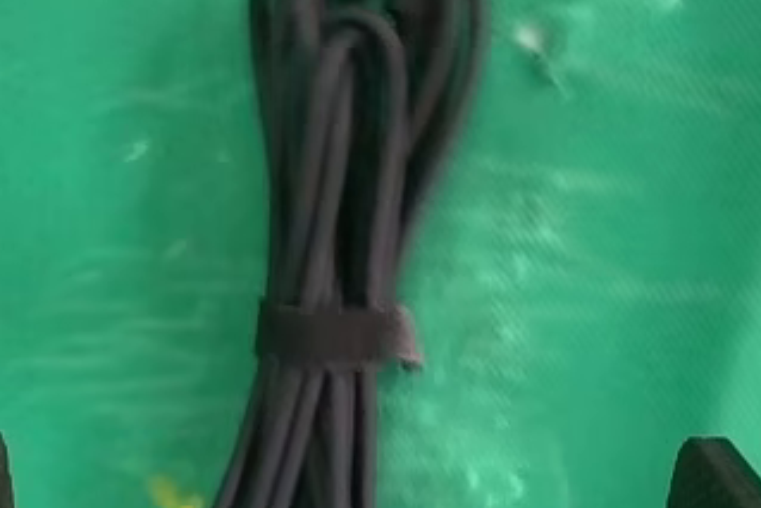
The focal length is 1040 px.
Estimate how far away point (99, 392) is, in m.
0.25
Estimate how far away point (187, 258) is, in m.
0.24
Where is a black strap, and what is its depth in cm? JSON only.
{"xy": [313, 337], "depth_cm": 21.5}
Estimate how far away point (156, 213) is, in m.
0.24
